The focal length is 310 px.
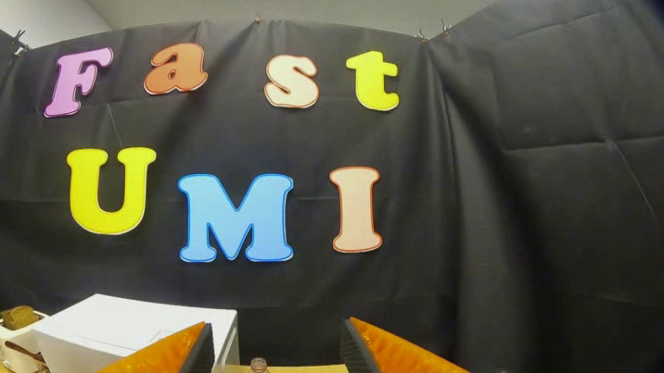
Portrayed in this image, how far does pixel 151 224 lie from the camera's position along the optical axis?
788mm

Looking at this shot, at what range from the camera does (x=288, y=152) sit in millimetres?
934

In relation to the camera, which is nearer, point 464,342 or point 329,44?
point 464,342

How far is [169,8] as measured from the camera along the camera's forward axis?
1.710 m

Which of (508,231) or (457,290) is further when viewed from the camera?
(457,290)

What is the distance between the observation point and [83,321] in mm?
393

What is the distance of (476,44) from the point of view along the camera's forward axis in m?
0.869

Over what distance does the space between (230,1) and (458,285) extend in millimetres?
2444

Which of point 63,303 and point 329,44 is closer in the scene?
point 63,303

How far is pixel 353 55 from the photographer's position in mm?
1064

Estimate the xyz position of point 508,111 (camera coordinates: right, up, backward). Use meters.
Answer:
(0.534, 0.251, -0.745)

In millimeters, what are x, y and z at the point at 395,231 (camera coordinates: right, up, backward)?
(218, -169, -982)

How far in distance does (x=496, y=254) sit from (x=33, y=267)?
1.524 meters

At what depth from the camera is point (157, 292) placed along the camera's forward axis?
76.4 cm

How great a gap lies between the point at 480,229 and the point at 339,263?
46.7 cm

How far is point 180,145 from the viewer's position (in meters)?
0.842

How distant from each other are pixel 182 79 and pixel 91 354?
0.955 metres

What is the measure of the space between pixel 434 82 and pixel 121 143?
3.873ft

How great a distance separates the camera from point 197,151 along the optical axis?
85.5 centimetres

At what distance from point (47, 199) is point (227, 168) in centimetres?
67.4

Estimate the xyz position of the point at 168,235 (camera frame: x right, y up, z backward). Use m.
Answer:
(-0.496, -0.170, -0.801)
